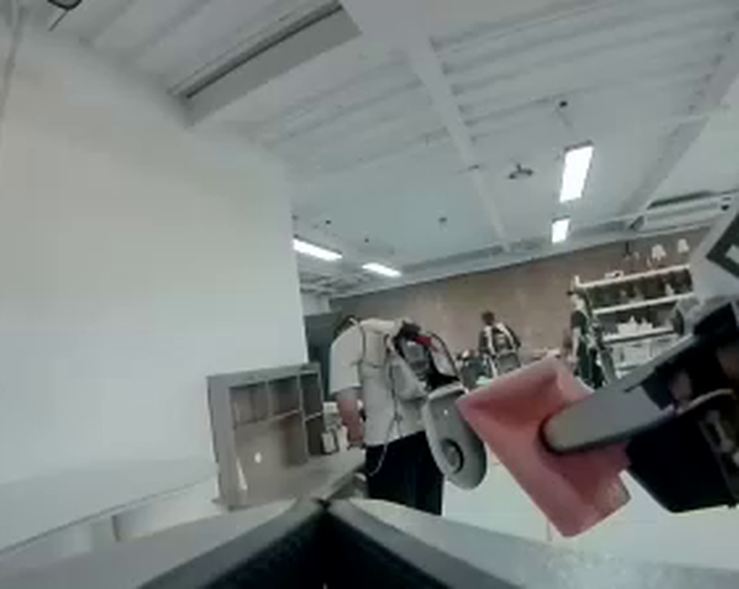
> Is the spot at pixel (269, 148) or is the spot at pixel (30, 293) the farther one from the camera?
spot at pixel (269, 148)
> I want to know how far the spot at pixel (17, 356) is from the spot at pixel (269, 148). Use meters.
2.22
> Give me the range from the camera to the spot at pixel (17, 356). Use meters.
1.02
> Quick one: how much further out is the spot at pixel (261, 22) than the spot at pixel (511, 411)? Use meters.
1.43
> Has the spot at pixel (361, 190) got more than 2 m of space between it and the camera? Answer yes or no.
Yes
> What's the camera depth reading for the spot at pixel (577, 282)? Use meters.
4.88
